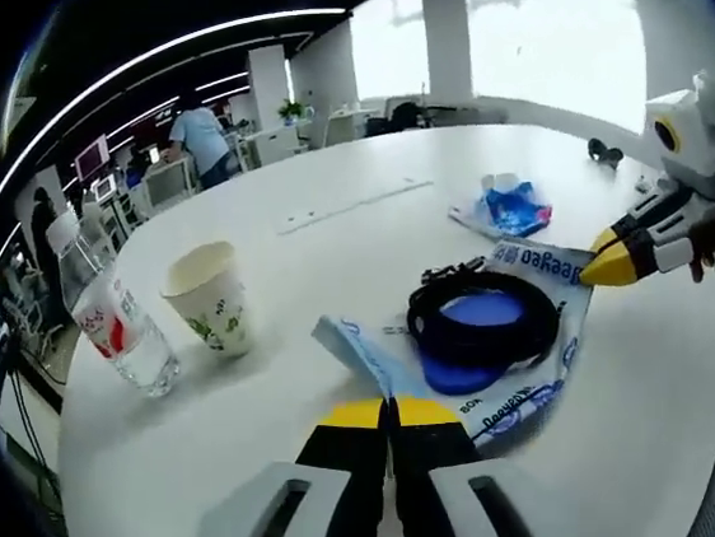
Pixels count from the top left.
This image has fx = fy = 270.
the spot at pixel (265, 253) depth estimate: 34.4 centimeters
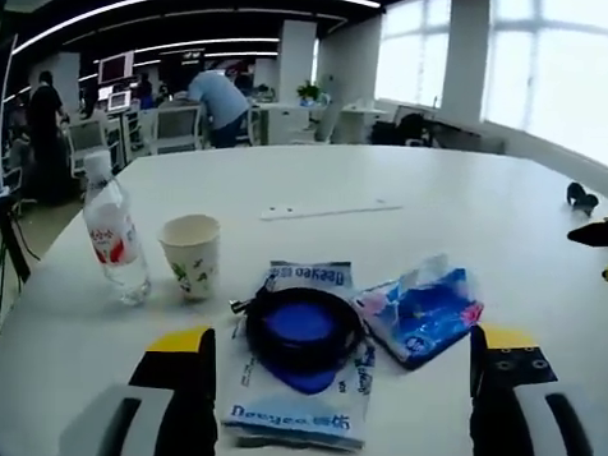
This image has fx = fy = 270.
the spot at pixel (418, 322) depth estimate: 24.9 centimeters
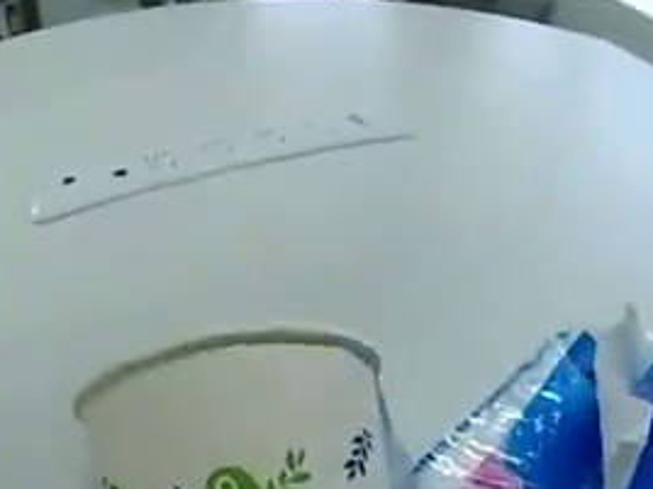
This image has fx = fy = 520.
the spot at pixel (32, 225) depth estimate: 26.3 centimeters
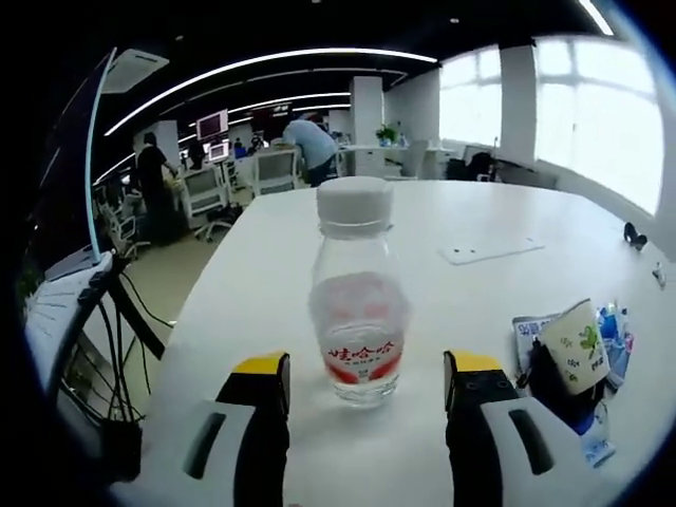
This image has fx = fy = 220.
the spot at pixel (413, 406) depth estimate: 16.4 centimeters
